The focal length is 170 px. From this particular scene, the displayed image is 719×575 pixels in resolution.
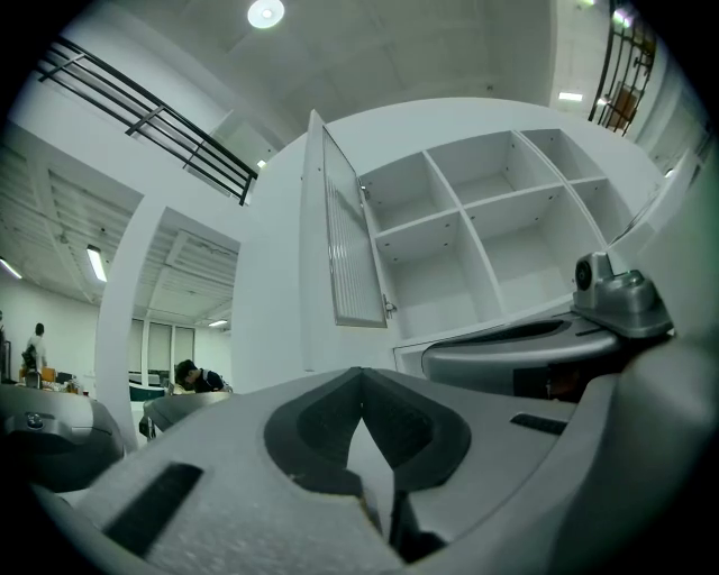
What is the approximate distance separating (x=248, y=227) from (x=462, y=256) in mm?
1773

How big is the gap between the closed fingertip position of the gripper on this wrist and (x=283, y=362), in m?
0.904

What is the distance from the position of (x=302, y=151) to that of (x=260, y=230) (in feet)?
3.365

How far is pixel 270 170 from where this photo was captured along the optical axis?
5.680 ft

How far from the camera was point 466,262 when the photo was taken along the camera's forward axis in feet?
1.656

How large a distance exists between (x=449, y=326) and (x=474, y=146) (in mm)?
709

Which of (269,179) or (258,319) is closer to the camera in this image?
(258,319)

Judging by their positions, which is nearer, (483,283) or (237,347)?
(483,283)

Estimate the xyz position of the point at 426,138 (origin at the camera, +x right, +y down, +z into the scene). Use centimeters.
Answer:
(42.8, -93.4, 83.8)

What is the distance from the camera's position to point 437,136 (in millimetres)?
808

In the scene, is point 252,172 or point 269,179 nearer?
point 269,179

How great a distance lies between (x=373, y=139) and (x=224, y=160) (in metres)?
2.041

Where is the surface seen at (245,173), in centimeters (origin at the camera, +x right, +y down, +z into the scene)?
(-161.0, -159.4, 189.1)

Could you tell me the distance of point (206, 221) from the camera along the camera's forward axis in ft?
3.735

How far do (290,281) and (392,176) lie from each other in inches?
30.03

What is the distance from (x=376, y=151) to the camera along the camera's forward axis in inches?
38.58

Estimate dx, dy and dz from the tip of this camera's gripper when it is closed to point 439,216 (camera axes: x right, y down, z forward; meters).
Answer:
(0.218, -0.248, 0.320)

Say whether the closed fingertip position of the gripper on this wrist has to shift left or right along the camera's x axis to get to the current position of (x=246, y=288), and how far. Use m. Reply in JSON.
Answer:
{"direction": "left", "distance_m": 0.870}

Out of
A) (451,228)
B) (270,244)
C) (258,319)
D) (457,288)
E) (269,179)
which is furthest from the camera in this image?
(269,179)

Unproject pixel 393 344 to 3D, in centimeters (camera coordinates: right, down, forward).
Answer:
(8.7, 14.6, 40.5)

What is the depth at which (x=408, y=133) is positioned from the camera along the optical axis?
0.920 meters

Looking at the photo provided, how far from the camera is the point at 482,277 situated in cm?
39.4

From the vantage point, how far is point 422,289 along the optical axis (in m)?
0.626

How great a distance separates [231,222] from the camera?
1390 millimetres

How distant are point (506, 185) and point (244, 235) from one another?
6.563 feet

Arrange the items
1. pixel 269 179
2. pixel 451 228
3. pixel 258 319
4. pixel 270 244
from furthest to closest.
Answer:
pixel 269 179 > pixel 270 244 > pixel 258 319 > pixel 451 228

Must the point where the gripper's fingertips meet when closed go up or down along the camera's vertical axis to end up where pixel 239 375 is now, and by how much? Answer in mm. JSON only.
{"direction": "down", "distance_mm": 586}
